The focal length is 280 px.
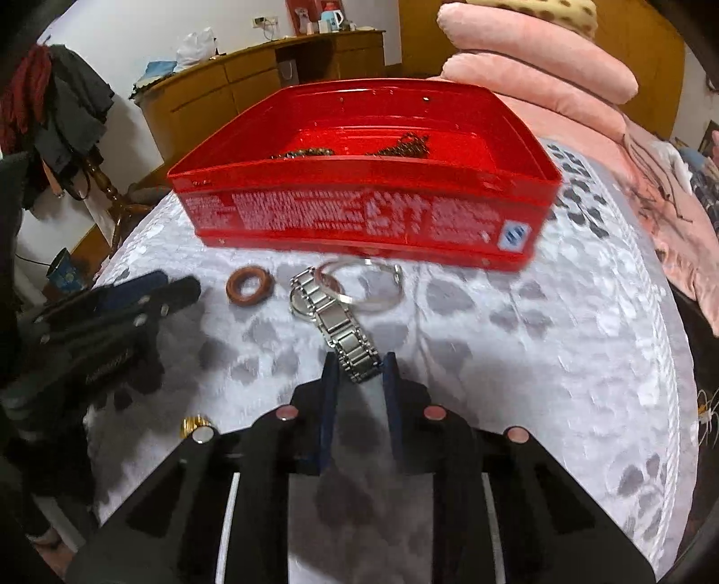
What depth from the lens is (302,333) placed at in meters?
0.145

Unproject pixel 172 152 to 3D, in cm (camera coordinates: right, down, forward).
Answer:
(-111.0, -84.2, 118.3)

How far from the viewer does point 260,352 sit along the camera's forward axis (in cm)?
14.0

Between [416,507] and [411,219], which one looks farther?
[411,219]

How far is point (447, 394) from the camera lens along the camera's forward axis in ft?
0.391

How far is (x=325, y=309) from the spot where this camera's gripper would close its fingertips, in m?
0.037

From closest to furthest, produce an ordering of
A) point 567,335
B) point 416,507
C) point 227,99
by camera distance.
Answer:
1. point 416,507
2. point 567,335
3. point 227,99

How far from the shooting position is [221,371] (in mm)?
134

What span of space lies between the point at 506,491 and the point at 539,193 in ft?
0.413

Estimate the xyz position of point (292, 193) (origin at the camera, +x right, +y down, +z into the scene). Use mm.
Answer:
(-37, -55, 140)

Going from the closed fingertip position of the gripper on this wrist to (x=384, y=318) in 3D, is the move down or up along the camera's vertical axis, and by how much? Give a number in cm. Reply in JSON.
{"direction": "up", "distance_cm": 2.4}

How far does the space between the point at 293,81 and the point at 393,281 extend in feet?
6.544

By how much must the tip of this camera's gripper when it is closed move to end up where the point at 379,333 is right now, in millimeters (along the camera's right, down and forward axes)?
(8, -17, 12)

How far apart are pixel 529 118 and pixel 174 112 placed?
1514 millimetres

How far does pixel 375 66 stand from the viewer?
6.336 feet

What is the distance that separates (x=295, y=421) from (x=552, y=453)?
120 millimetres

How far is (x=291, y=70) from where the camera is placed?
136.8 cm

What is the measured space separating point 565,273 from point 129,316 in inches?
10.04

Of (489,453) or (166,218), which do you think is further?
(166,218)

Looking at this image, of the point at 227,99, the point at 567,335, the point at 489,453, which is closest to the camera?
the point at 489,453

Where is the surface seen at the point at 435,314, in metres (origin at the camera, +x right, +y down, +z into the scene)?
(0.040, 0.010, 0.145)

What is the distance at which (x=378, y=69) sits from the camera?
197.6 cm

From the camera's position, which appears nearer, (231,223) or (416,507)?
(416,507)

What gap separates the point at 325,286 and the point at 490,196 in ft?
0.321

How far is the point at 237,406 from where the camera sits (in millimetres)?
122

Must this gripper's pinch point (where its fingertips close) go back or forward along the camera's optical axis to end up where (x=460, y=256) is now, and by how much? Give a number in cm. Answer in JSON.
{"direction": "forward", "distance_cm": 2.4}

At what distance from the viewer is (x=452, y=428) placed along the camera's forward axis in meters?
0.067
